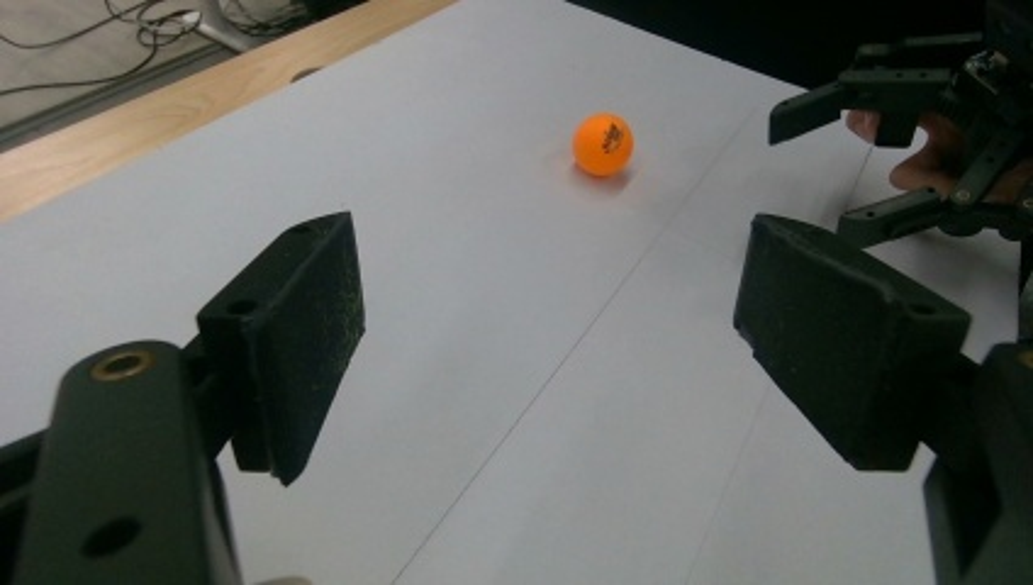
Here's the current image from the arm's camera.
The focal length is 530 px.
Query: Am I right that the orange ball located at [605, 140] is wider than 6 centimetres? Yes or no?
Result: No
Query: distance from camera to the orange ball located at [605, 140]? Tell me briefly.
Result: From the viewpoint of this photo, the orange ball located at [605, 140] is 13.2 inches away.
